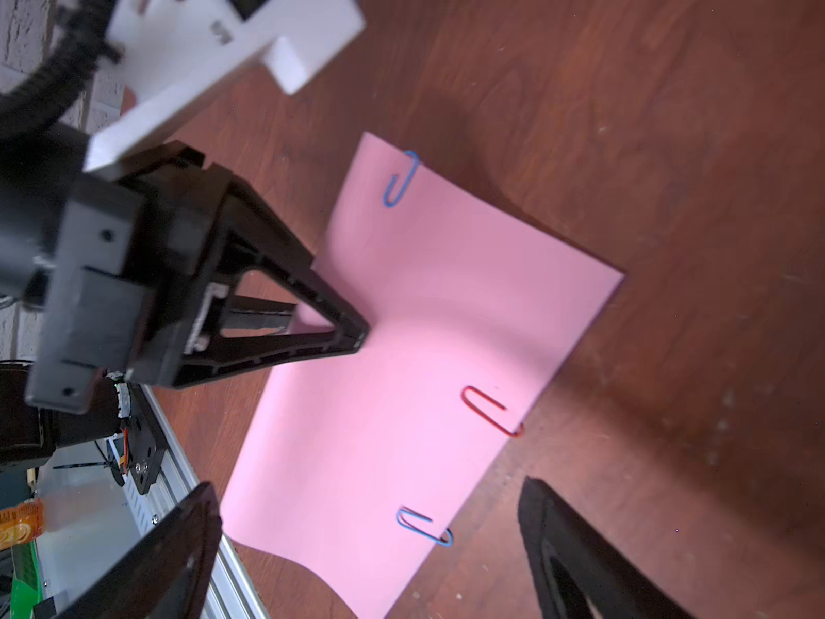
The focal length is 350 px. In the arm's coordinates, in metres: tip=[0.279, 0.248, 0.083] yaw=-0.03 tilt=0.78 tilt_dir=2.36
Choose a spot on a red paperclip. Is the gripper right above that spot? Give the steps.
Red paperclip: pixel (489, 411)
Where the gripper would land: (471, 432)
Gap right in the picture ~ 0.009 m
Gap up in the picture ~ 0.010 m
Picture right, in the arm's axes = (cos(yaw), sin(yaw)) = (cos(-0.03), sin(-0.03)) = (1.000, -0.030)
Picture up, in the arm's axes = (-sin(yaw), cos(yaw)) = (0.030, 1.000)
Move = gap right * picture right + gap up * picture up = 0.009 * (1.000, -0.030) + 0.010 * (0.030, 1.000) = (0.009, 0.010) m
Target = tip + move = (0.279, 0.248) + (0.009, 0.010) = (0.288, 0.258) m
Distance to move = sqrt(0.009**2 + 0.010**2) = 0.013 m
Lined up (within 0.02 m)? 0.013 < 0.02, so yes
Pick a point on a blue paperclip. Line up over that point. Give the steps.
Blue paperclip: pixel (422, 527)
Where the gripper would land: (471, 432)
Gap right in the picture ~ -0.025 m
Gap up in the picture ~ -0.047 m
Picture right, in the arm's axes = (cos(yaw), sin(yaw)) = (cos(-0.03), sin(-0.03)) = (1.000, -0.030)
Picture up, in the arm's axes = (-sin(yaw), cos(yaw)) = (0.030, 1.000)
Move = gap right * picture right + gap up * picture up = -0.025 * (1.000, -0.030) + (-0.047) * (0.030, 1.000) = (-0.026, -0.046) m
Target = tip + move = (0.279, 0.248) + (-0.026, -0.046) = (0.253, 0.202) m
Distance to move = sqrt((-0.026)**2 + (-0.046)**2) = 0.053 m
Lined up before the move (within 0.02 m)? 0.053 >= 0.02, so no
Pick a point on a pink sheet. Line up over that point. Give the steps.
Pink sheet: pixel (429, 321)
Where the gripper would land: (471, 432)
Gap right in the picture ~ -0.018 m
Gap up in the picture ~ 0.045 m
Picture right, in the arm's axes = (cos(yaw), sin(yaw)) = (cos(-0.03), sin(-0.03)) = (1.000, -0.030)
Picture up, in the arm's axes = (-sin(yaw), cos(yaw)) = (0.030, 1.000)
Move = gap right * picture right + gap up * picture up = -0.018 * (1.000, -0.030) + 0.045 * (0.030, 1.000) = (-0.017, 0.046) m
Target = tip + move = (0.279, 0.248) + (-0.017, 0.046) = (0.262, 0.294) m
Distance to move = sqrt((-0.017)**2 + 0.046**2) = 0.049 m
Lined up before the move (within 0.02 m)? 0.049 >= 0.02, so no
